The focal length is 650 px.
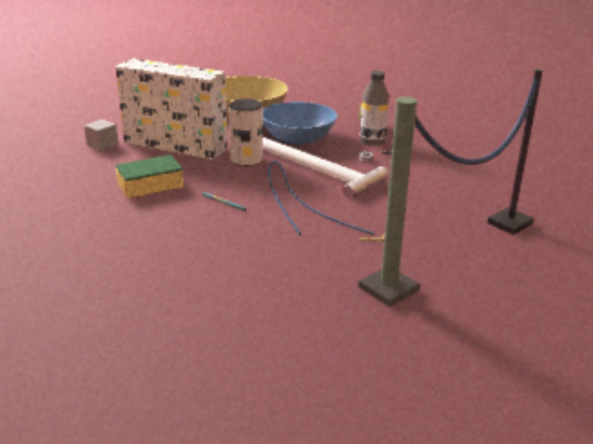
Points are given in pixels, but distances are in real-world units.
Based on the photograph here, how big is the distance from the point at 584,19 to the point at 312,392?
2.42m

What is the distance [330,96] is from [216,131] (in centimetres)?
47.2

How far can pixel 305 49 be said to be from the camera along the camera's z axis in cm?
209.0

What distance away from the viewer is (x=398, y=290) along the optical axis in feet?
2.96

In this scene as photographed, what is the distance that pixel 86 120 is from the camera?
149.9cm

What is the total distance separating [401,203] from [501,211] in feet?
1.12

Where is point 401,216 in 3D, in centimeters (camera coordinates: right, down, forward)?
(14.0, -0.8, 85.8)

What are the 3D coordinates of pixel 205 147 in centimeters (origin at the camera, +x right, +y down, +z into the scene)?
(-18.4, -15.1, 131.1)

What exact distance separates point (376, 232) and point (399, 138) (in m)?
0.29

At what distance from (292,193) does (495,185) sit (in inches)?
15.46

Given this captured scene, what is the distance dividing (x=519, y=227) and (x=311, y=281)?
0.38 meters

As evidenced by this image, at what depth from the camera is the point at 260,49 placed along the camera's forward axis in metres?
2.08

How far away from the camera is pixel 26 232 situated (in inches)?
41.57

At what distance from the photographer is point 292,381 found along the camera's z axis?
76.9 cm

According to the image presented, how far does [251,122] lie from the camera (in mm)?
1243

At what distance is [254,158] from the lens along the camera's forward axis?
4.213 ft

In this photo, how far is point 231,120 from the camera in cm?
125.4

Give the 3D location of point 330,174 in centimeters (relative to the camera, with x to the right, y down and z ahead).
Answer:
(6.6, -9.1, 124.3)
